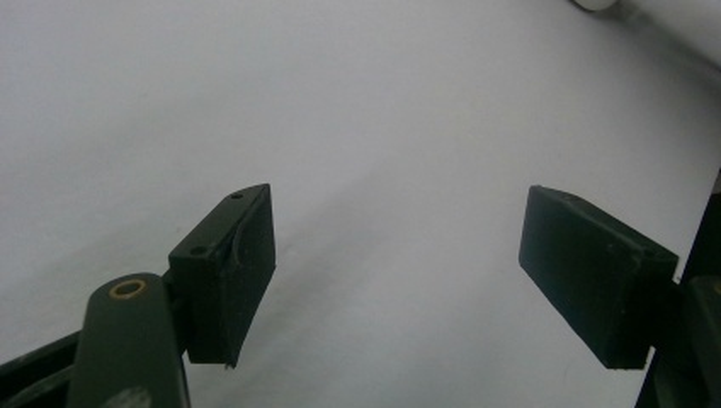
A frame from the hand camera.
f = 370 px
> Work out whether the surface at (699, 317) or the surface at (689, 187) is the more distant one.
The surface at (689, 187).
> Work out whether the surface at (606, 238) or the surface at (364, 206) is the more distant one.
The surface at (364, 206).
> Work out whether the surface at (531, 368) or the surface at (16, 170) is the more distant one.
The surface at (531, 368).
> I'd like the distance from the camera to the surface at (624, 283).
~71 millimeters.
